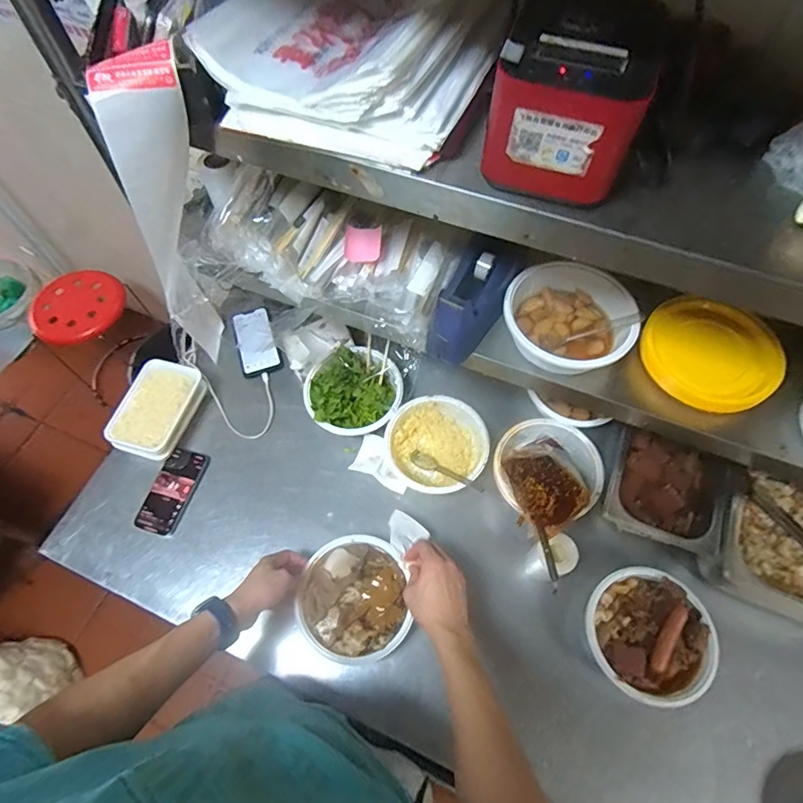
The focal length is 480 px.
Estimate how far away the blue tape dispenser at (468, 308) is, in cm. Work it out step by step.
Edges: (499, 240), (443, 362)
True size across the line of sight ≈ 17.8 cm
Apparent size = √((499 - 443)² + (362 - 240)²) = 134 px
Distance = focal length × true size / apparent size = 480 × 17.8 / 134 = 63.8 cm
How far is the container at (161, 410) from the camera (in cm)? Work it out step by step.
Edges: (183, 365), (130, 454)
True size across the line of sight ≈ 18.7 cm
Apparent size = √((183 - 130)² + (454 - 365)²) = 104 px
Distance = focal length × true size / apparent size = 480 × 18.7 / 104 = 86.3 cm
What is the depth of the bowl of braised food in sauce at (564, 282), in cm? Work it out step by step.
Edges: (503, 318), (641, 318)
True size across the line of sight ≈ 18.7 cm
Apparent size = 641 - 503 = 138 px
Distance = focal length × true size / apparent size = 480 × 18.7 / 138 = 65.0 cm
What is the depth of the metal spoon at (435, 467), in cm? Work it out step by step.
Edges: (410, 457), (481, 488)
True size across the line of sight ≈ 13.0 cm
Apparent size = √((481 - 410)² + (488 - 457)²) = 77 px
Distance = focal length × true size / apparent size = 480 × 13.0 / 77 = 81.0 cm
